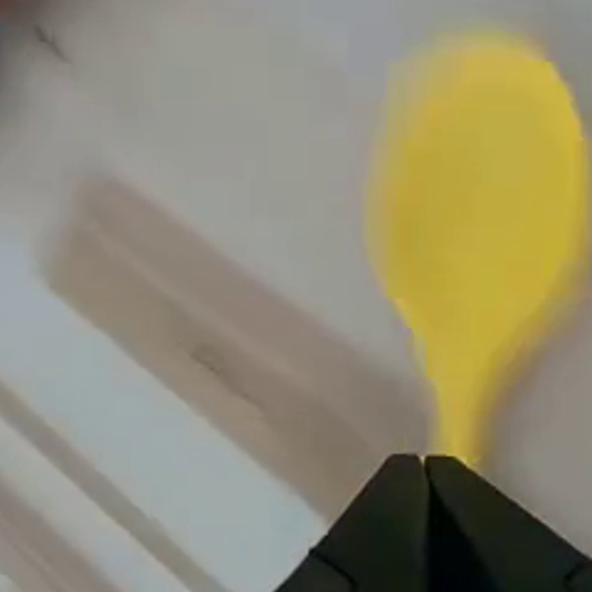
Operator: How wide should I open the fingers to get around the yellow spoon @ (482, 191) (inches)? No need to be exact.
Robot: 2 in or so.
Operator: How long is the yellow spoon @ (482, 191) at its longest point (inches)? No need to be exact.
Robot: Looks like 3 in.
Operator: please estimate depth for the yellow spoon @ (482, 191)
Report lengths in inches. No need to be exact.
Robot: About 6 in from the camera.
